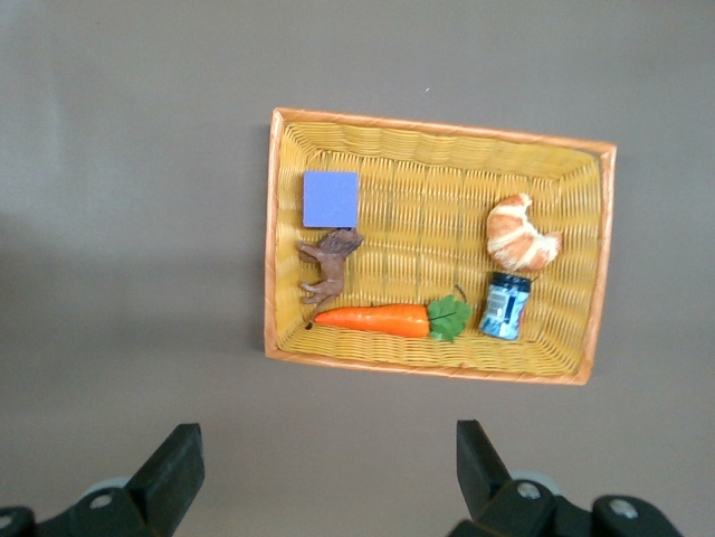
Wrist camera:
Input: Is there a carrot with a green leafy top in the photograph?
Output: Yes, there is.
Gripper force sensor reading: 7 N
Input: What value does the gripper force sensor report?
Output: 7 N
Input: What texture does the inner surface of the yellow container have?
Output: A woven, wicker-like texture
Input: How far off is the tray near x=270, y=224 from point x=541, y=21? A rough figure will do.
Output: 41 cm.
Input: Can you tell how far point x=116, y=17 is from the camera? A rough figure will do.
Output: 51 cm.
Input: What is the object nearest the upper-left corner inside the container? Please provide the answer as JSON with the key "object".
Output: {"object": "blue rectangular block"}
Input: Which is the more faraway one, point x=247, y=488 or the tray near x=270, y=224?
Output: Point x=247, y=488.
